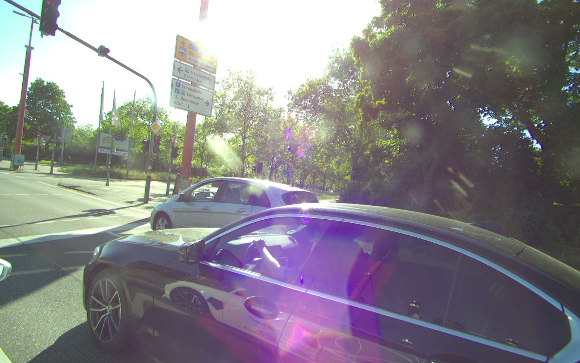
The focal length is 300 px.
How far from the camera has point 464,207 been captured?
1311cm

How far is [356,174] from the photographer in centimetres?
3275

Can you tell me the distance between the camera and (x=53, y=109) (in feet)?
174

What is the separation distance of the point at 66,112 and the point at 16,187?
52.0m

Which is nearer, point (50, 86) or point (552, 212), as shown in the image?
point (552, 212)

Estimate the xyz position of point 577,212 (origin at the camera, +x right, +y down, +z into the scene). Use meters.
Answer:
(11.73, 0.91, 12.21)

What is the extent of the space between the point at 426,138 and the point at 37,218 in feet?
41.5

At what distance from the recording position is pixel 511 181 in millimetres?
14343

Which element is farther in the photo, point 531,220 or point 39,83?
point 39,83

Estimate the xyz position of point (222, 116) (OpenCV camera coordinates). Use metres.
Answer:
(-7.89, -8.16, 34.34)

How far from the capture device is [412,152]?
12.9 metres

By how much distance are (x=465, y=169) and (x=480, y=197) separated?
3.95 metres

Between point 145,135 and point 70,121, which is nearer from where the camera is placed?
point 145,135

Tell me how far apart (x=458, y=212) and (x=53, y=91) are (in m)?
67.8

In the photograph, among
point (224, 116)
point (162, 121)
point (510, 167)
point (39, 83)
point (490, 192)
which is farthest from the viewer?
point (39, 83)

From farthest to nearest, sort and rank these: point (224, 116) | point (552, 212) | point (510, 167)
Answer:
1. point (224, 116)
2. point (510, 167)
3. point (552, 212)

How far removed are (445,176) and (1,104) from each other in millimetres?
83560

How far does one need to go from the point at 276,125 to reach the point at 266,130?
4.44 feet

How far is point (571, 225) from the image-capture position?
418 inches

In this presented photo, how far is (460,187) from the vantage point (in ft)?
48.2

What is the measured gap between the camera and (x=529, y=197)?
40.5ft

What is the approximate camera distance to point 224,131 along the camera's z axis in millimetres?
33689

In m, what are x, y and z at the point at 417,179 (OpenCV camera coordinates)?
(6.78, -0.51, 15.99)
